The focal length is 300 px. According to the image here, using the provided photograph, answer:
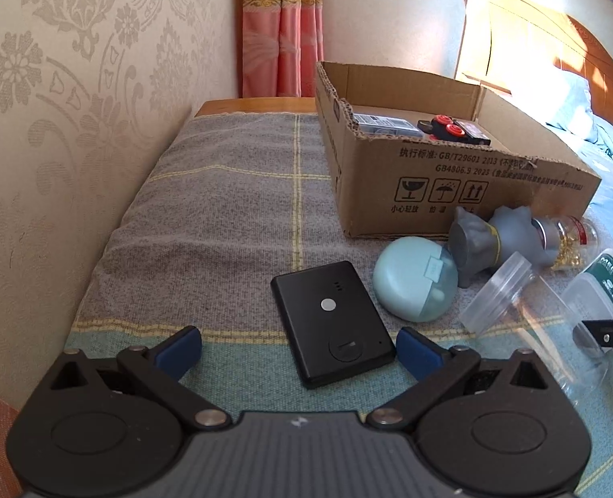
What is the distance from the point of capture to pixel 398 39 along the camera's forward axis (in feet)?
3.607

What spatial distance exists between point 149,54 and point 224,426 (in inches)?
13.25

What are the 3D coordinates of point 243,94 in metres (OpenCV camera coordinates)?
(-0.180, -0.450, 0.776)

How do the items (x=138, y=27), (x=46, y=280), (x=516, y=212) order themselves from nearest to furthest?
1. (x=46, y=280)
2. (x=516, y=212)
3. (x=138, y=27)

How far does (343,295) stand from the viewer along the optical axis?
164mm

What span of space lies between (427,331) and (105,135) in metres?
0.270

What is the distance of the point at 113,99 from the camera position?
190 mm

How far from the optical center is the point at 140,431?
0.156 feet

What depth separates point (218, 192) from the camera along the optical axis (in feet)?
0.736

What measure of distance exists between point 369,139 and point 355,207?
0.047 meters

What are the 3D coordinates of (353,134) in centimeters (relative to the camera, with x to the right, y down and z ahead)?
(2.6, -6.2, 15.3)

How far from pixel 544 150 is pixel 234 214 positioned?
0.334 meters

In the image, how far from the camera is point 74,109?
0.141m

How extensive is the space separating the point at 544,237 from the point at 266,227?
0.663 feet

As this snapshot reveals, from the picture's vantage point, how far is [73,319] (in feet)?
0.495

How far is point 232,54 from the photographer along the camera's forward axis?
632 mm

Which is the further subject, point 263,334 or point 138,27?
point 138,27

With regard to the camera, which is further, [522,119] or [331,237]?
[522,119]

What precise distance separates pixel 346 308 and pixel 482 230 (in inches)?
3.76

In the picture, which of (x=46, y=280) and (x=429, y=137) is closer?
(x=46, y=280)

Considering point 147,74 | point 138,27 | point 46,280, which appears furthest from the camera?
point 147,74

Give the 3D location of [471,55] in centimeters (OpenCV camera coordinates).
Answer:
(74.3, -87.2, 98.0)

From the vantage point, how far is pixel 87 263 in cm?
17.3
